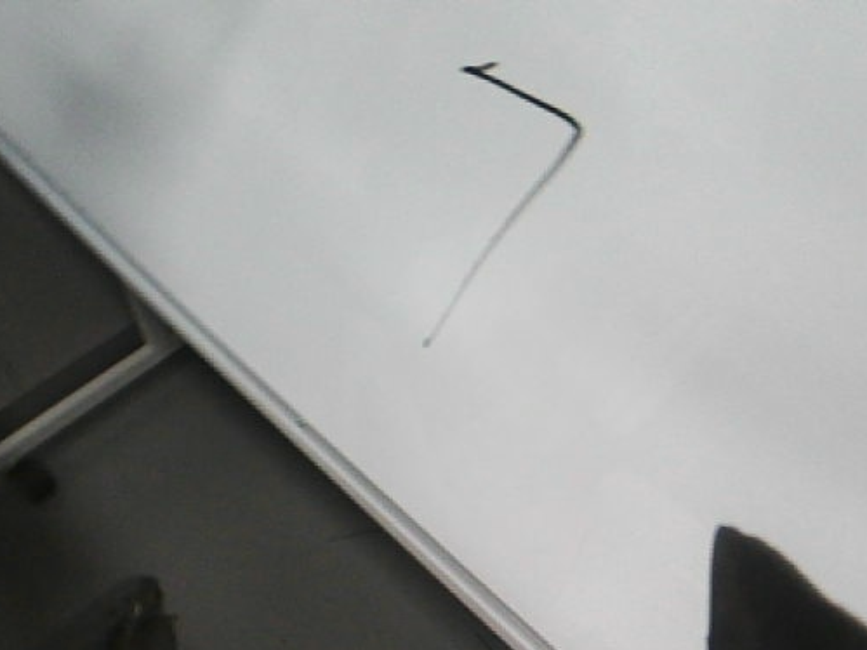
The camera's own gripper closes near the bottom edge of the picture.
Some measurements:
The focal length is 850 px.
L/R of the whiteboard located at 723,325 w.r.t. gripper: right
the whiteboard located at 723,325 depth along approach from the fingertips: 10 inches
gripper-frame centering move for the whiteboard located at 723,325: right: 5 inches; down: 1 inch
